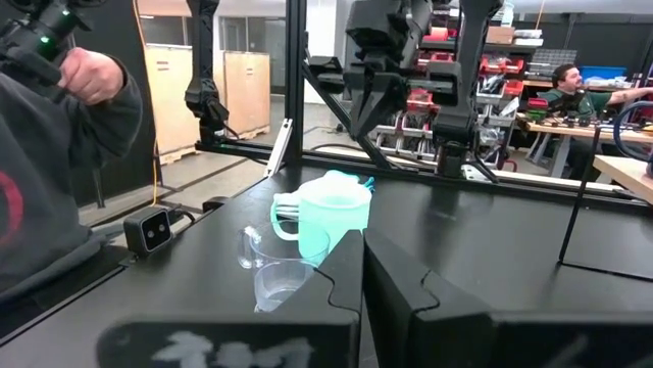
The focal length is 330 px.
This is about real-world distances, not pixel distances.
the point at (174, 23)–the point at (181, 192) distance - 2.1 m
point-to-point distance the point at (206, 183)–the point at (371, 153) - 2.5 m
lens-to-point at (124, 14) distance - 2.3 m
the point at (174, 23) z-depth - 3.6 m
